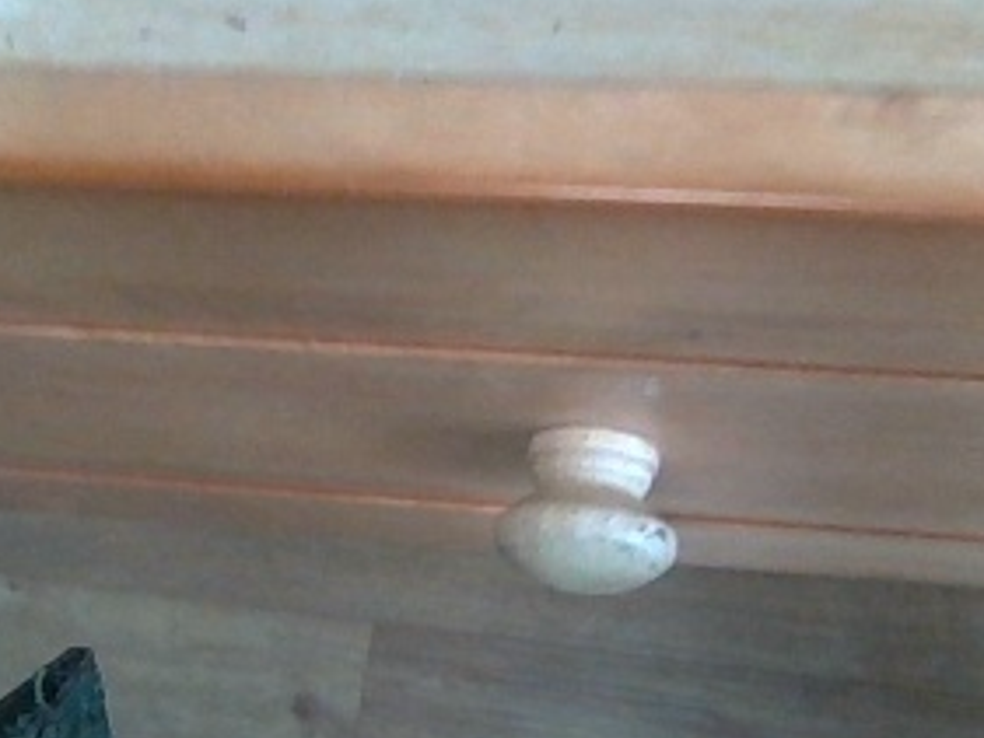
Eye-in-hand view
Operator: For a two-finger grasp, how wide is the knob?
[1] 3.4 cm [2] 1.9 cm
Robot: 2
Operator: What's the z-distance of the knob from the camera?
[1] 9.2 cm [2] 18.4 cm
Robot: 2
